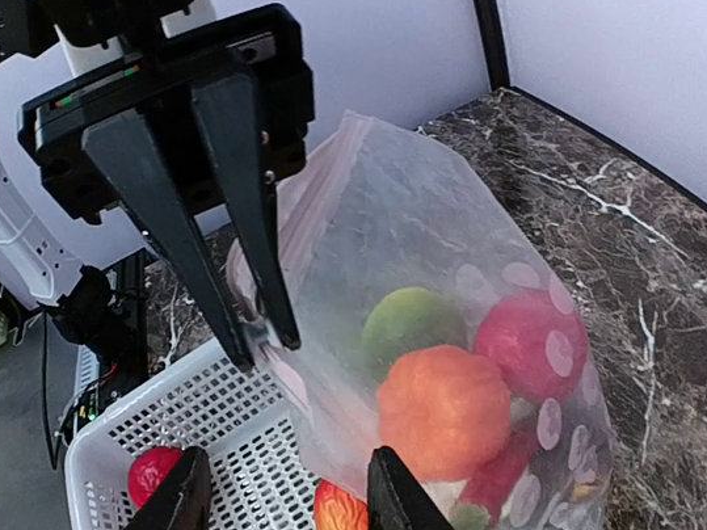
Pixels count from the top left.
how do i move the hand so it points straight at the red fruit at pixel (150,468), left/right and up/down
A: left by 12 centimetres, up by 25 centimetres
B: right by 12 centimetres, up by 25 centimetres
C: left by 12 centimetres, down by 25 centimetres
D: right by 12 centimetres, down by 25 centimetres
C

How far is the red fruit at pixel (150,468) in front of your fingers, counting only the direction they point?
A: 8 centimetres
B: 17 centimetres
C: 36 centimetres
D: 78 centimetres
B

